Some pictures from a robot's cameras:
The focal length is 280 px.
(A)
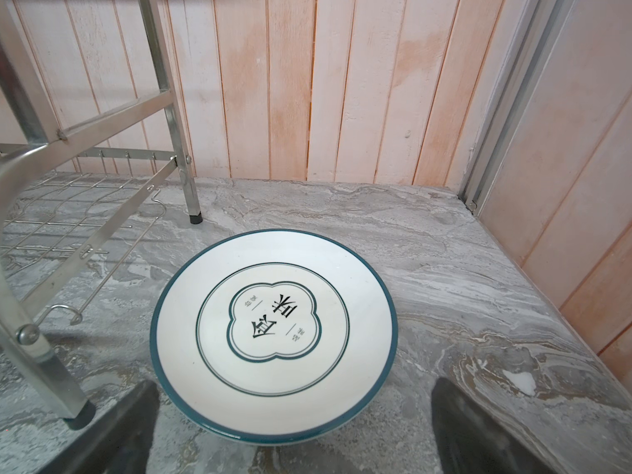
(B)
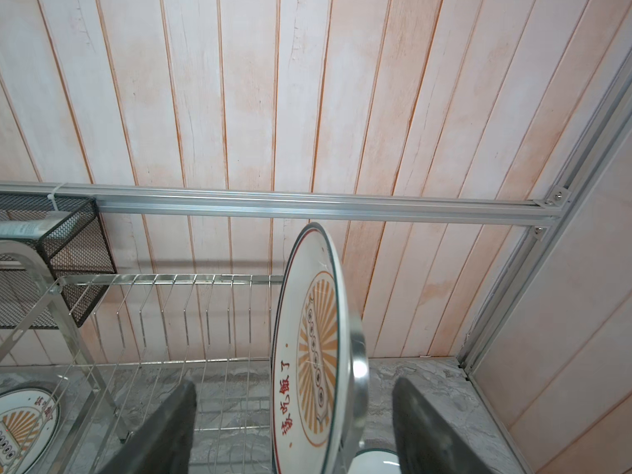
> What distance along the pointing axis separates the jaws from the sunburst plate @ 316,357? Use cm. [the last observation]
10.1cm.
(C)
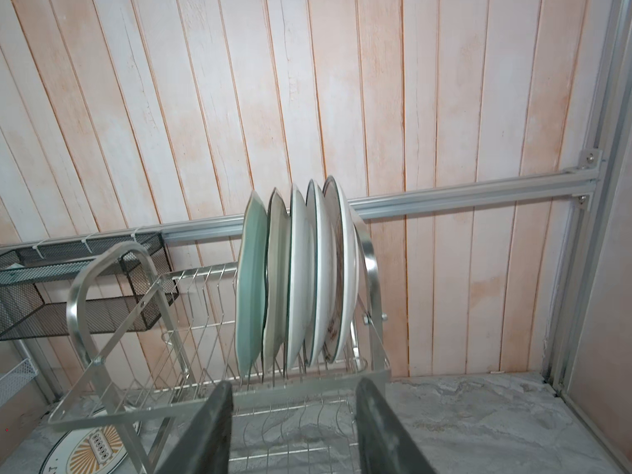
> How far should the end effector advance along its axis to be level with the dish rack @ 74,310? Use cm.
17.1cm.
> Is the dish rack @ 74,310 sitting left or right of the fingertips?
Left.
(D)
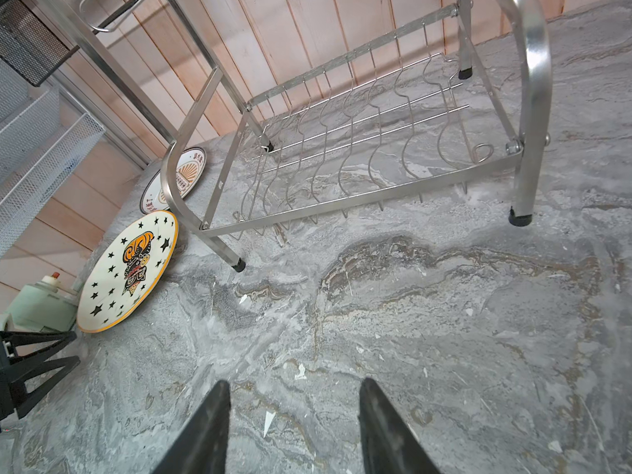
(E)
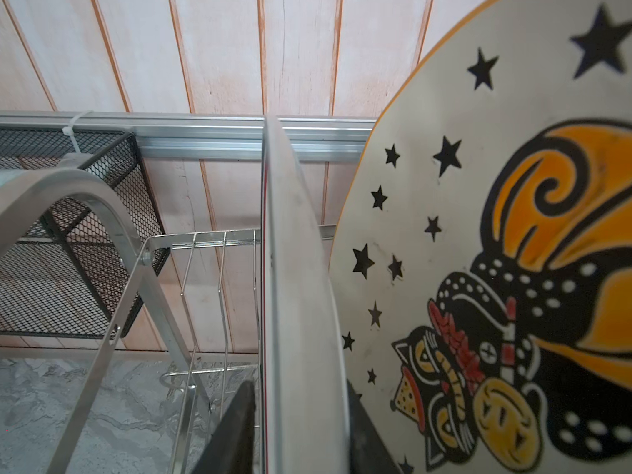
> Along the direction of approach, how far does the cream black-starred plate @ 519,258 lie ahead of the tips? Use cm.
1.3cm.
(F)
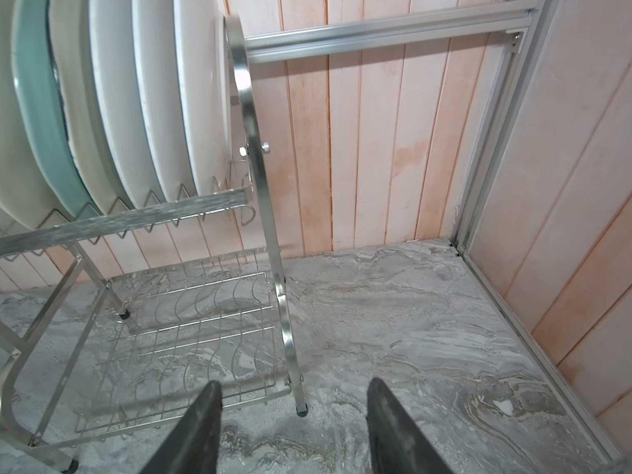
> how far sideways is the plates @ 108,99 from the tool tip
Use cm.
10.7cm left.
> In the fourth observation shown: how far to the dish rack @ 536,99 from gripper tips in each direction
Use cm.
15.0cm right, 8.1cm up, 12.2cm forward.
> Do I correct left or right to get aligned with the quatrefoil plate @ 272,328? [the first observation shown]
Left.
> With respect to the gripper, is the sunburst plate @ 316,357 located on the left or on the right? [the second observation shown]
Right.
